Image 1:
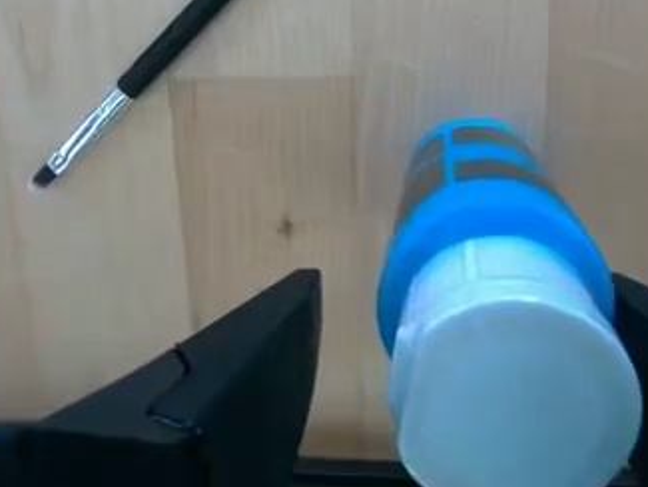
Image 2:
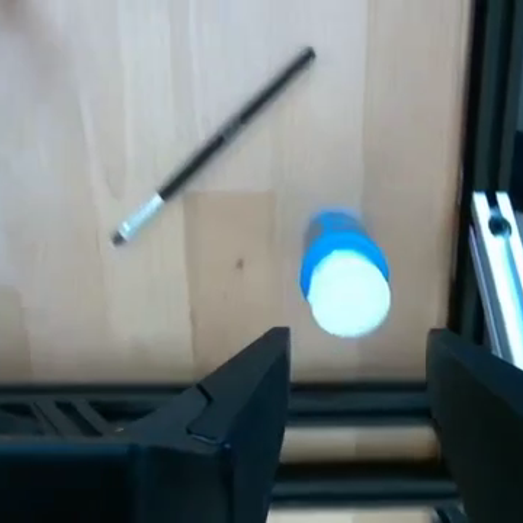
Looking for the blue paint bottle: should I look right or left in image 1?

Right.

